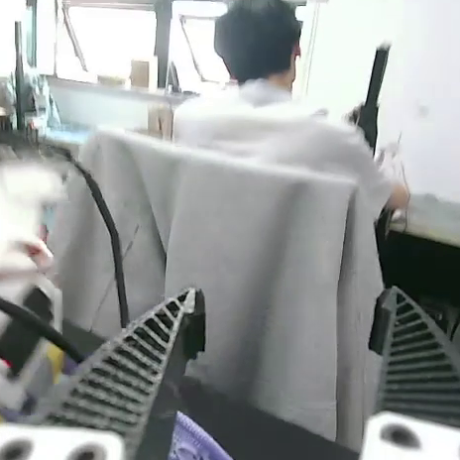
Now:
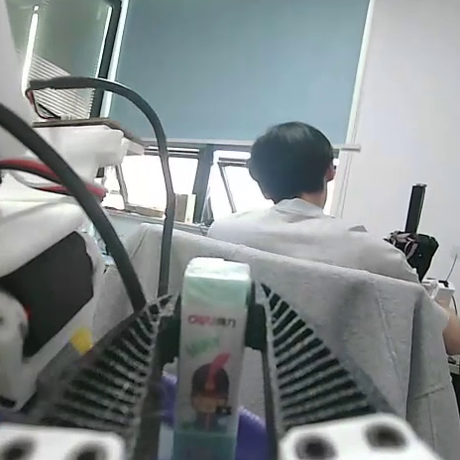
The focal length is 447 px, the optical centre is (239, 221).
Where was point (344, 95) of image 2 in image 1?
out of view
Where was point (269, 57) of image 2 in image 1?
out of view
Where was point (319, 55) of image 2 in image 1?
out of view
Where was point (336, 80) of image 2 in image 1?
out of view
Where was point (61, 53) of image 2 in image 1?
out of view
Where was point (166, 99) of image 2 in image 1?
out of view
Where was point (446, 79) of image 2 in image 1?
out of view
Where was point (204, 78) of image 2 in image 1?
out of view
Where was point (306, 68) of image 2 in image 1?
out of view
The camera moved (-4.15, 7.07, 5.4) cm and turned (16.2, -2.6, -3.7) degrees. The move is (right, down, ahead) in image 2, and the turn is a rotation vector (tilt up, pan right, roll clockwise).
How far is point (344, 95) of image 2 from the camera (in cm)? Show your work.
Same point in image 1: out of view, so can't triangulate
Estimated depth: about 203.3 cm
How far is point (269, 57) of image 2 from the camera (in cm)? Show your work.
Same point in image 1: out of view, so can't triangulate
Estimated depth: about 229.8 cm
